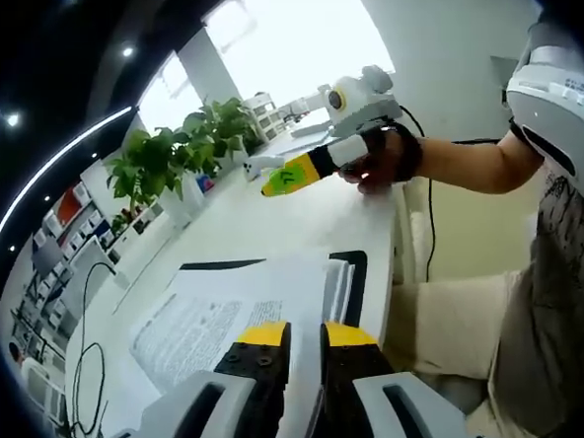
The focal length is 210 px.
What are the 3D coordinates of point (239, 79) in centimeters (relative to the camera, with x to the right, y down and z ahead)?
(-68.6, -174.9, 213.3)

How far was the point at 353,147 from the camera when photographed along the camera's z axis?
170mm

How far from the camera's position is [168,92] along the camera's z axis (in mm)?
2466

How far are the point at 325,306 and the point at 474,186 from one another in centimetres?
27.2

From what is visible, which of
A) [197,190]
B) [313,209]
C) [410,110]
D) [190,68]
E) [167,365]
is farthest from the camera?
[190,68]

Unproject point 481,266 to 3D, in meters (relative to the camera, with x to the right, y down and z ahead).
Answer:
(0.966, 0.233, 0.713)

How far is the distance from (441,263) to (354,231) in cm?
100.1

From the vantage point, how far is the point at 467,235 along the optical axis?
90.4 cm

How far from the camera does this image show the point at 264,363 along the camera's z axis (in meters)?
0.07

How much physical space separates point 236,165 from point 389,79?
78.0cm

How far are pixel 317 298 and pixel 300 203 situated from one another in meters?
0.19

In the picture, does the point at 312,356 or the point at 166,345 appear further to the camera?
the point at 166,345

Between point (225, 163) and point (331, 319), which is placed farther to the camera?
point (225, 163)

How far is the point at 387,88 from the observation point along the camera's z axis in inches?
7.38

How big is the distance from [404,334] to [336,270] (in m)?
0.26

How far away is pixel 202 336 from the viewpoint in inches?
6.97

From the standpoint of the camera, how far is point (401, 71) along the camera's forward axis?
4.822 ft

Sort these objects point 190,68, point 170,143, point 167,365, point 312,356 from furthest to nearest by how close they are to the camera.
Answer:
point 190,68 > point 170,143 > point 167,365 > point 312,356

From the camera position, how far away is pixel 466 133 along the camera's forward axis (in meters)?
1.52

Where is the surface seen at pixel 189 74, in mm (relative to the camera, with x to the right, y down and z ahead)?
(-1456, -2023, 2136)

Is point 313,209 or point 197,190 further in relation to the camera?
point 197,190

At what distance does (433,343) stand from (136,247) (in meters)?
1.07

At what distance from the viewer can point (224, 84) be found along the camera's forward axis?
7.046ft
